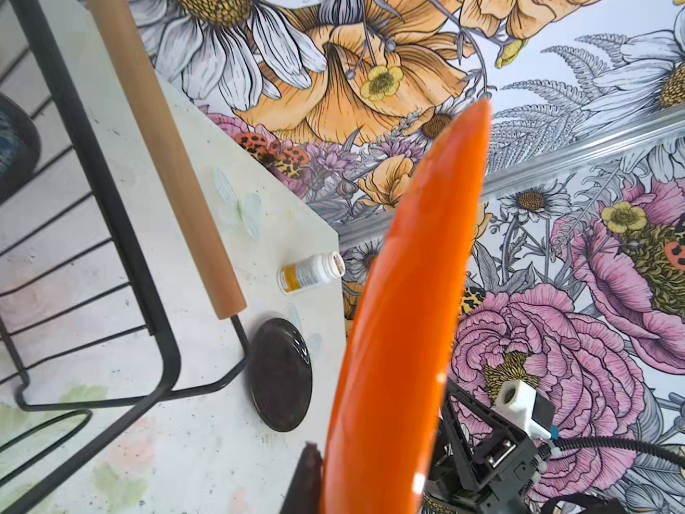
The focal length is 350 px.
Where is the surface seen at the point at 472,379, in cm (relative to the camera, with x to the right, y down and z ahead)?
(25.1, 22.3, 68.0)

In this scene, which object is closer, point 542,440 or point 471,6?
point 542,440

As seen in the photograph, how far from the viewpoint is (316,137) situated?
616 millimetres

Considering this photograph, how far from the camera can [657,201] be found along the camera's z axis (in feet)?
2.062

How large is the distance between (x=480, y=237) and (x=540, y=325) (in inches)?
8.00

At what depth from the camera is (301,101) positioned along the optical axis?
21.57 inches

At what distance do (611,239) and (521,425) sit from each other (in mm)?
469

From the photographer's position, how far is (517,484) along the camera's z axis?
0.289 metres

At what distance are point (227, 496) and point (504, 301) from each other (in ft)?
1.870

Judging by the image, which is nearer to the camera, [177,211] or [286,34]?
[177,211]

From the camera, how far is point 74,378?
0.949 feet

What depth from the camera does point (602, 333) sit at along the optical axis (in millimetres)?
607

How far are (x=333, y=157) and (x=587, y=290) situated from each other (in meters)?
0.514

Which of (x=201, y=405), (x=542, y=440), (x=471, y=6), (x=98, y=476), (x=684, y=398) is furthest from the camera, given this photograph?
(x=684, y=398)

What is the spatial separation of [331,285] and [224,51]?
44.7 centimetres

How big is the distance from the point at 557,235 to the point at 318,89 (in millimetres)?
517

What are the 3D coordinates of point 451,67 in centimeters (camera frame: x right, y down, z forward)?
(15.9, -25.8, 52.3)

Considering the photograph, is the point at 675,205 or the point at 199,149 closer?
the point at 199,149

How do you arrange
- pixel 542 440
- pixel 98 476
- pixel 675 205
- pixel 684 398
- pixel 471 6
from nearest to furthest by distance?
pixel 98 476, pixel 542 440, pixel 471 6, pixel 684 398, pixel 675 205

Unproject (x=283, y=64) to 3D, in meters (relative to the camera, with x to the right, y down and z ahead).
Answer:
(-0.081, -0.248, 0.489)

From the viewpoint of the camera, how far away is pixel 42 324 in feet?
0.917

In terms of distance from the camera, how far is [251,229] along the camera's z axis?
56.1 centimetres

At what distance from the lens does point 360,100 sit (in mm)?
556
